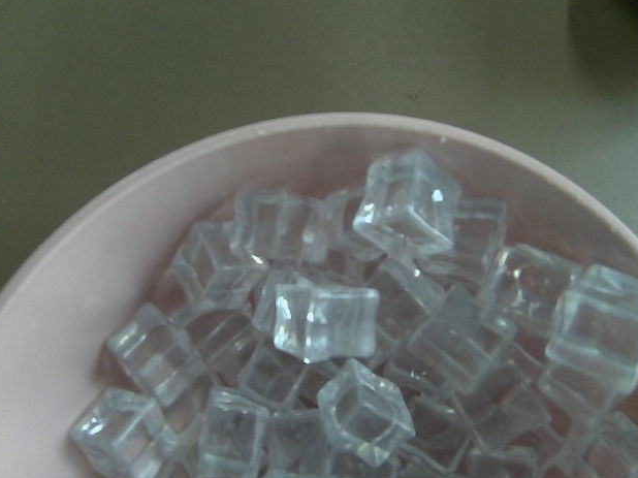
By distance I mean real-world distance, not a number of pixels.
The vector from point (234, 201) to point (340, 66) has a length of 12 centimeters.
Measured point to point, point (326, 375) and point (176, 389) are 5 centimeters apart.
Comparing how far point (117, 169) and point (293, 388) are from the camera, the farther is point (117, 169).
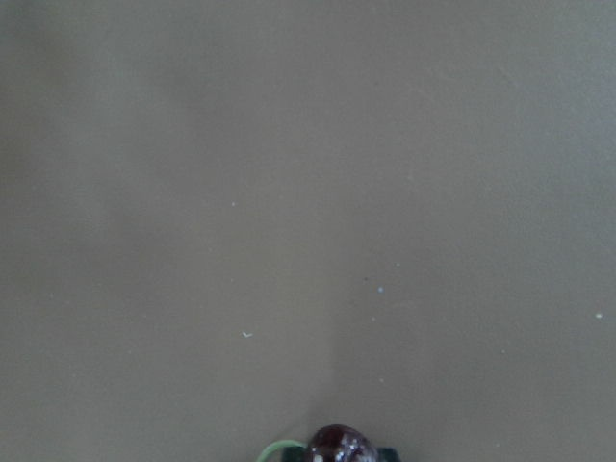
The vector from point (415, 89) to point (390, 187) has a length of 4 centimeters.
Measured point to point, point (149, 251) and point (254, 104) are 7 centimeters apart.
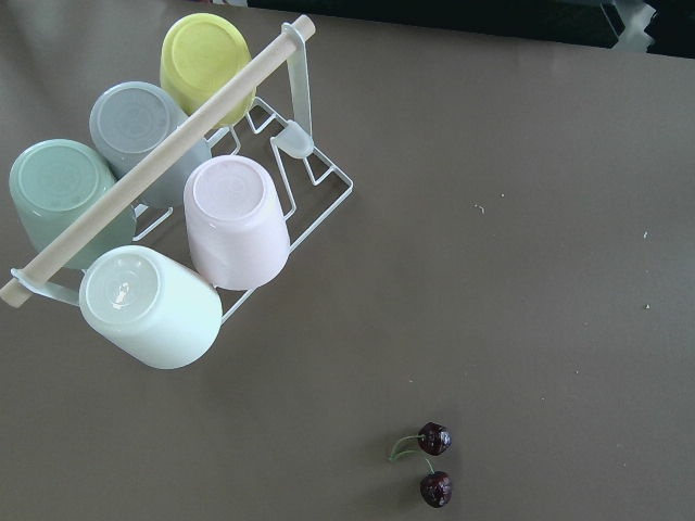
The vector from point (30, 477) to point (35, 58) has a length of 39 centimeters.
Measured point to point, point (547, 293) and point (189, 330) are 33 centimeters apart.
